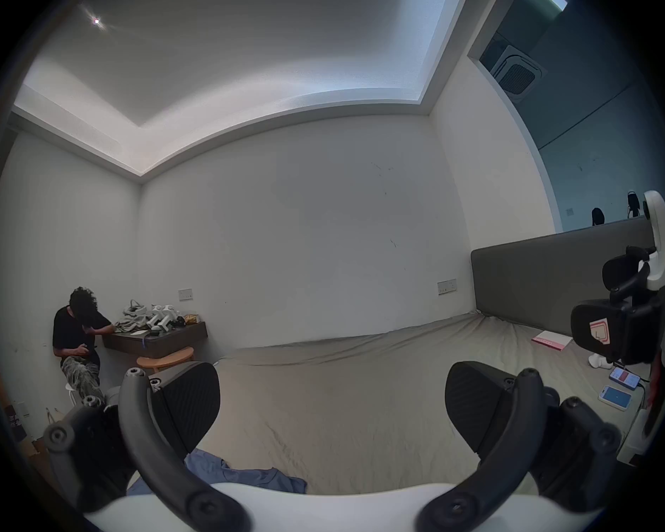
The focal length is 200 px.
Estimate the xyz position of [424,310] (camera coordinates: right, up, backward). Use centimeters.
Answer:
(71.3, -34.0, -142.1)

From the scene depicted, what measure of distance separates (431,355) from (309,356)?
72.1 cm

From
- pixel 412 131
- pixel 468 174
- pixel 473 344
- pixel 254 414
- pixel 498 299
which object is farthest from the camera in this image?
pixel 412 131

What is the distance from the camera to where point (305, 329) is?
1.45 m

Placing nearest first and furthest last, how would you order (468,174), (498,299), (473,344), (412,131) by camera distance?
1. (473,344)
2. (498,299)
3. (468,174)
4. (412,131)

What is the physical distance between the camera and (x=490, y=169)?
99.1cm

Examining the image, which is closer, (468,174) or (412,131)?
(468,174)

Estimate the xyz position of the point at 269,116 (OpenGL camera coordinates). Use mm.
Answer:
(-554, 1310, -1387)

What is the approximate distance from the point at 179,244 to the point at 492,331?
2.55 meters

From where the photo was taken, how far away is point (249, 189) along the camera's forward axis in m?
1.51

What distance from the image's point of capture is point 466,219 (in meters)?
1.43

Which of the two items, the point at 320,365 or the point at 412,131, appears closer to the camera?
the point at 320,365

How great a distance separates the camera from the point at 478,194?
1.20m

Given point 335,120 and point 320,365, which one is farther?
point 335,120

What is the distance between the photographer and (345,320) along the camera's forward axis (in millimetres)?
1440

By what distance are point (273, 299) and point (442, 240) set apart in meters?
1.40

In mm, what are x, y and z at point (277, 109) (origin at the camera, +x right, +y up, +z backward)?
(-496, 1421, -1418)

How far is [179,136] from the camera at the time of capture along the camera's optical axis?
148.9 cm

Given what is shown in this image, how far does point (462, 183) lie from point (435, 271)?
792 millimetres

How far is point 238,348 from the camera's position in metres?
1.46

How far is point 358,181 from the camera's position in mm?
1481

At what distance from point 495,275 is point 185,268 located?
248.6cm

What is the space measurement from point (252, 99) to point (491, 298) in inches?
108.18
